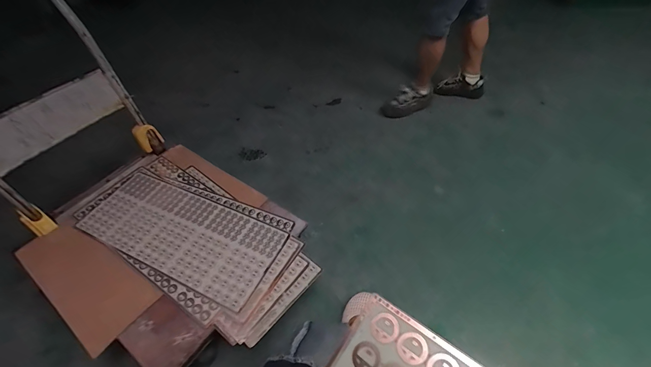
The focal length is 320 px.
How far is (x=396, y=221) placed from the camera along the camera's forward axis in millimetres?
1151

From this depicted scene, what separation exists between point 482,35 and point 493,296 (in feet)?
3.57

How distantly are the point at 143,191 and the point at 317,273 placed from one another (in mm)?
606

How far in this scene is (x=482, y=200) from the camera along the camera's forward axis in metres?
1.15

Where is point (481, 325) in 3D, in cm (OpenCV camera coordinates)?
(44.5, 40.6, 92.8)

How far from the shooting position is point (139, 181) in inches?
41.16

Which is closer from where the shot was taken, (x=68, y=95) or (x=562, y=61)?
(x=68, y=95)

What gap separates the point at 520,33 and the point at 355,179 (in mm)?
1673

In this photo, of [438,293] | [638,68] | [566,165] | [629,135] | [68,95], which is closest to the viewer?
[68,95]

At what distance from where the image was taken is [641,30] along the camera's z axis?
6.617ft

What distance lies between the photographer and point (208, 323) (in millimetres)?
769

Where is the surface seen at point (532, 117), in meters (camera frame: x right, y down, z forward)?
(1.008, -0.320, 1.582)

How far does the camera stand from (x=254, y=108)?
163.3cm

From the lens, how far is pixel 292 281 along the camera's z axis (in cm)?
84.4

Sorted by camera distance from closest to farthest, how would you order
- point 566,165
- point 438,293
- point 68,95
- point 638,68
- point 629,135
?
point 68,95 → point 438,293 → point 566,165 → point 629,135 → point 638,68

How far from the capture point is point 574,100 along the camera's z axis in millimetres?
1667

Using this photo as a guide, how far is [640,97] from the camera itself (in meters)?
1.68

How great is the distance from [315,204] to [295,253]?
1.207ft

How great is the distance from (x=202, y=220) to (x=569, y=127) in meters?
1.65

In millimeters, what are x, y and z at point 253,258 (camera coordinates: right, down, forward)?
(-196, 202, 878)

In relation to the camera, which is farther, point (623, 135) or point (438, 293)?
point (623, 135)

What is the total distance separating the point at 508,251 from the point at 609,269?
251 mm

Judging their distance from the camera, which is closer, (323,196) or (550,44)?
(323,196)
